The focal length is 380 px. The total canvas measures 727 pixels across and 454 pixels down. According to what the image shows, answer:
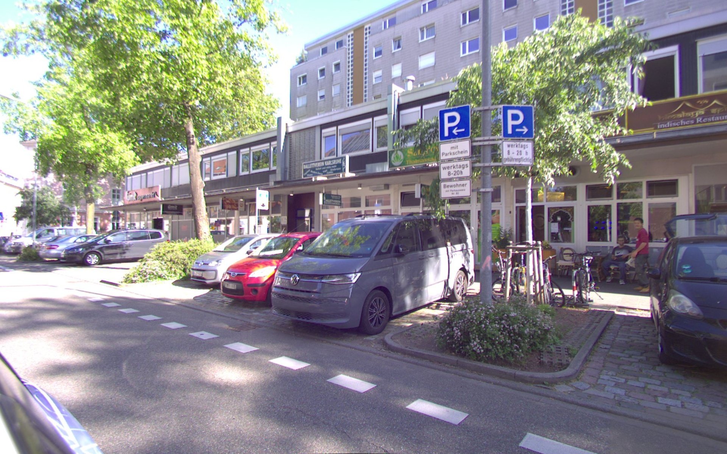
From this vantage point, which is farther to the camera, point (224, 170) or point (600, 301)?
point (224, 170)

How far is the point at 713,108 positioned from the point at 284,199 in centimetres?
1736

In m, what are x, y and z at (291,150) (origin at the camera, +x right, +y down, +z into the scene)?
(-3.61, -4.03, 20.65)

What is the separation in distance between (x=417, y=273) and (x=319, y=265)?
6.29 feet

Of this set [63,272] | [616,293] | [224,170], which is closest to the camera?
[616,293]

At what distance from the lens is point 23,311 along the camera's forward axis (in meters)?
7.43

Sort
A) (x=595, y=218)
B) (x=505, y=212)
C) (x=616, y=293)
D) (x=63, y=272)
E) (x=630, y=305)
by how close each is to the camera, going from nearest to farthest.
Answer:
(x=630, y=305), (x=616, y=293), (x=595, y=218), (x=505, y=212), (x=63, y=272)

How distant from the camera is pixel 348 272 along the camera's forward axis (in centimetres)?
545

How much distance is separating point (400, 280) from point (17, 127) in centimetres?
2644

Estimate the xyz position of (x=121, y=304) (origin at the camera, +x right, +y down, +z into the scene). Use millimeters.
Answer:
(-5282, 1717, 8441)

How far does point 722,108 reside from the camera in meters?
8.32

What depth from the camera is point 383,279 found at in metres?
5.86

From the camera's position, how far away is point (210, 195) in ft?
71.4

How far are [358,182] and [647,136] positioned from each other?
9543mm

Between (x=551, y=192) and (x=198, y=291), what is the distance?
1223 centimetres

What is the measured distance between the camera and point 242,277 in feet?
25.8

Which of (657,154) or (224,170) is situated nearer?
(657,154)

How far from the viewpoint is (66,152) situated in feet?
68.6

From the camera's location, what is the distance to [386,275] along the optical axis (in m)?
5.89

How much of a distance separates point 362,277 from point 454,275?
9.78ft

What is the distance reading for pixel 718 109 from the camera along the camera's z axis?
330 inches

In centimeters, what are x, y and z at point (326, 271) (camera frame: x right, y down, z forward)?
(-45, 64, 546)

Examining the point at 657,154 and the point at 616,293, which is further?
the point at 657,154
